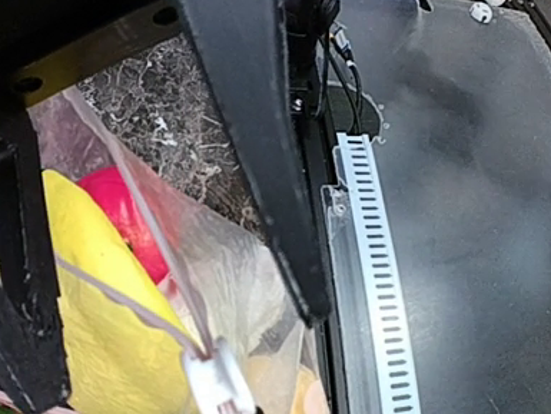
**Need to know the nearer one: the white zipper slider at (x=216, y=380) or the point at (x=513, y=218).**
Pretty sure it's the white zipper slider at (x=216, y=380).

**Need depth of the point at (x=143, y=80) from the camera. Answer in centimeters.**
55.4 cm from the camera.

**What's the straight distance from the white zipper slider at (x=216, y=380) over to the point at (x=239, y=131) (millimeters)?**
I'd say 46 mm.

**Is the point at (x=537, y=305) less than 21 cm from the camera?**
nope

